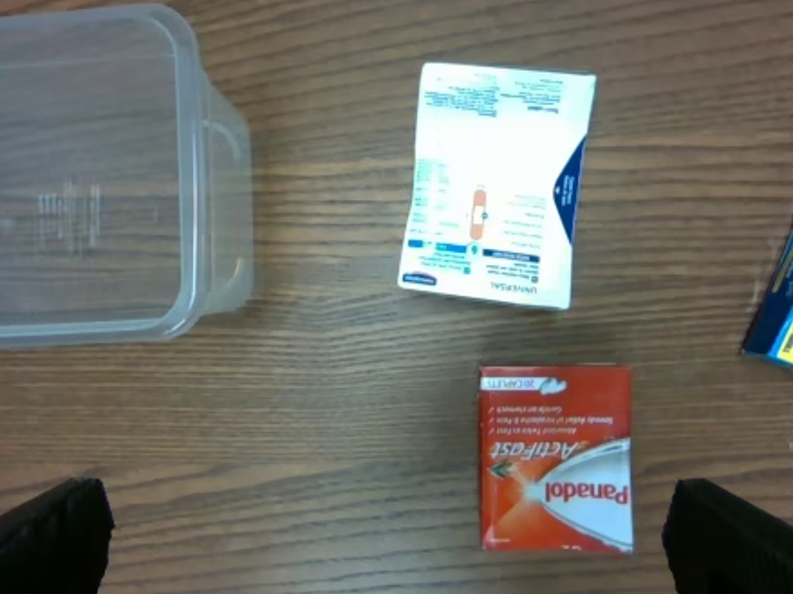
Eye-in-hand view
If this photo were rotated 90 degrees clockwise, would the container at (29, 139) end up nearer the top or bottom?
Top

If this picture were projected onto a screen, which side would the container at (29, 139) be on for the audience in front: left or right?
Left

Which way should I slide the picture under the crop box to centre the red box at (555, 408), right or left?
Left

